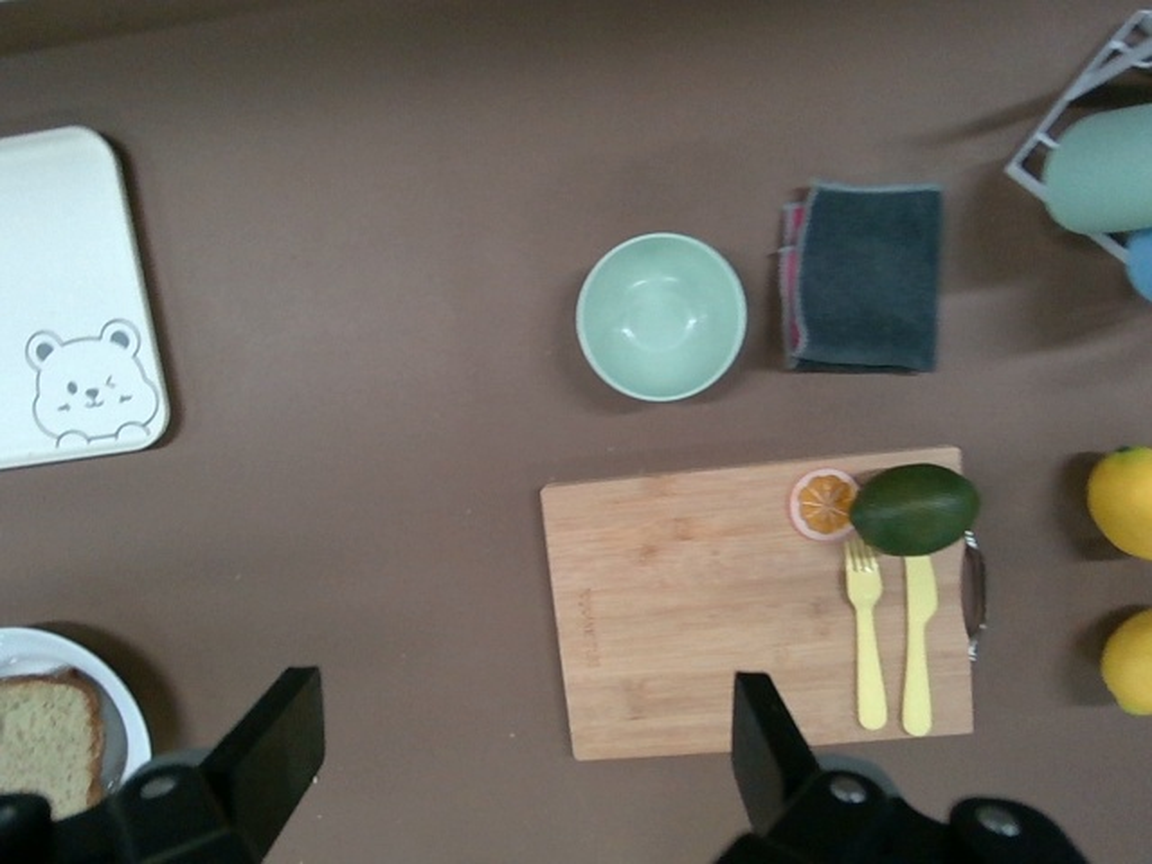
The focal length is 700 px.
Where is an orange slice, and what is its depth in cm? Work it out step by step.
Pixel: (821, 495)
Endpoints: (817, 539), (827, 468)
Span in the image = sqrt((827 - 817)^2 + (539 - 468)^2) = 72 px
True span: about 5.7 cm
Distance from the camera = focal length * true span / span in the image = 700 * 5.7 / 72 = 55.4 cm
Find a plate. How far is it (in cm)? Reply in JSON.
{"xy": [29, 652], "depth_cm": 61.2}
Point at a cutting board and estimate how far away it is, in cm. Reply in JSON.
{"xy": [690, 584], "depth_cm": 56.7}
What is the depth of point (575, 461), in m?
0.58
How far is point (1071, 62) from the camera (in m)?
0.51
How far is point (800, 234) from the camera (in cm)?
52.7
